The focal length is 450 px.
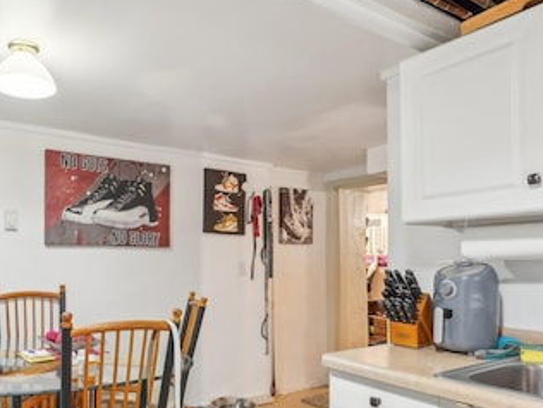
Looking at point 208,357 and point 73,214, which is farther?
point 208,357

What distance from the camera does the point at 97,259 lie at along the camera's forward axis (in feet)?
10.2

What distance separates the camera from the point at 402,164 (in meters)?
1.99

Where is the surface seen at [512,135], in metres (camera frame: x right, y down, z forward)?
(0.76, -0.21, 1.70)

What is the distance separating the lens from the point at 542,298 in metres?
1.86

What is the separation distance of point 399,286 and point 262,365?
94.1 inches

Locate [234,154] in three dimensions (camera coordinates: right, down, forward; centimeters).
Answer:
(-34, -40, 387)

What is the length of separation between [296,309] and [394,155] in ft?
8.28

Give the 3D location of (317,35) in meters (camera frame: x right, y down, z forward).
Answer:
(0.16, -0.66, 2.00)

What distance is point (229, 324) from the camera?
3834 millimetres

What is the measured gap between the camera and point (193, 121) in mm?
2971

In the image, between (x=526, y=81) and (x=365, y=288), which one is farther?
(x=365, y=288)

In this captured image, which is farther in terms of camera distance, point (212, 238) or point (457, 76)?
point (212, 238)

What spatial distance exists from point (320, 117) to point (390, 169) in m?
0.93

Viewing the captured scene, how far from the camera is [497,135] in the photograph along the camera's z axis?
1740 millimetres

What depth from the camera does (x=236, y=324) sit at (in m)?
3.88

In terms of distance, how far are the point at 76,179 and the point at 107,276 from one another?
731mm

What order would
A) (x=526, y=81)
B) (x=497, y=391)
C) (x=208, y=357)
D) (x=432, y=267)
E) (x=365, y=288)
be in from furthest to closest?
1. (x=365, y=288)
2. (x=208, y=357)
3. (x=432, y=267)
4. (x=526, y=81)
5. (x=497, y=391)

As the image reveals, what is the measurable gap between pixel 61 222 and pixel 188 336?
1.50 metres

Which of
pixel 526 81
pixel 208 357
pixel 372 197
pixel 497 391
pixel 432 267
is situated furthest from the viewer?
pixel 372 197

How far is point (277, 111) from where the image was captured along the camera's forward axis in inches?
113

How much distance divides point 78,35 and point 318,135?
6.35 feet

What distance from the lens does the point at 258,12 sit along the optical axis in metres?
1.79
